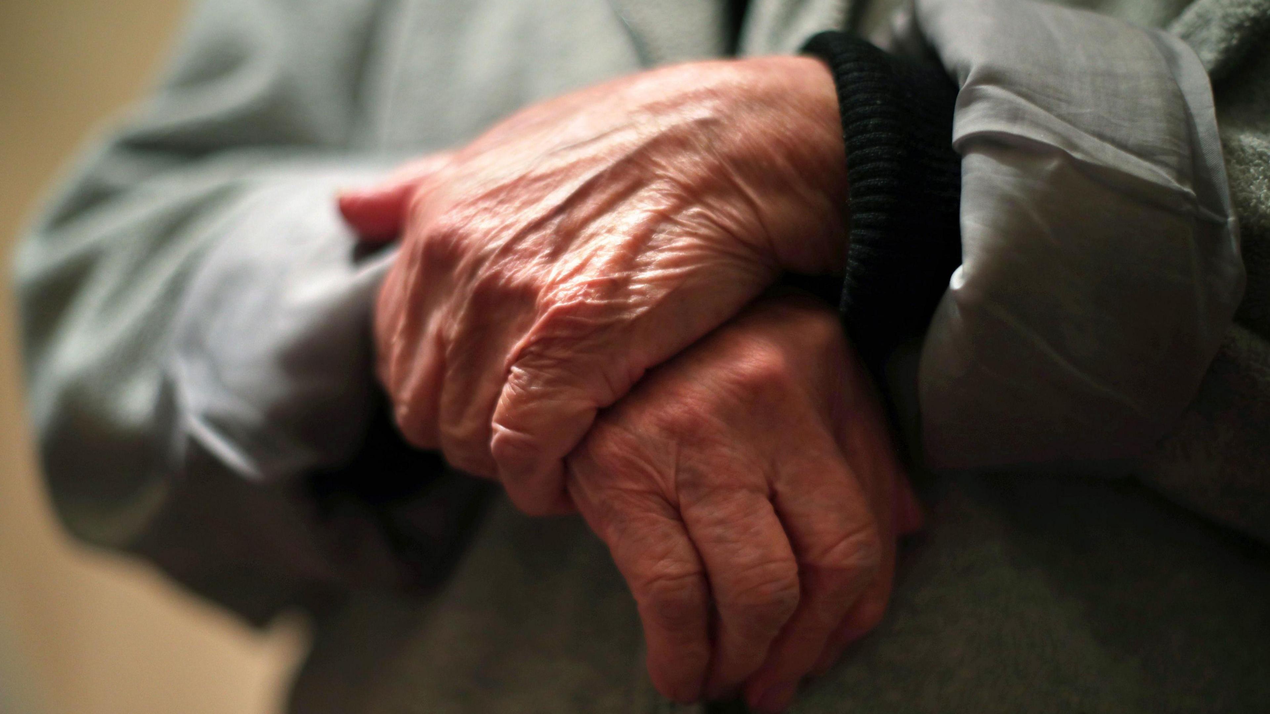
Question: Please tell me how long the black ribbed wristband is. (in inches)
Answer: It comes to about 3.2in.

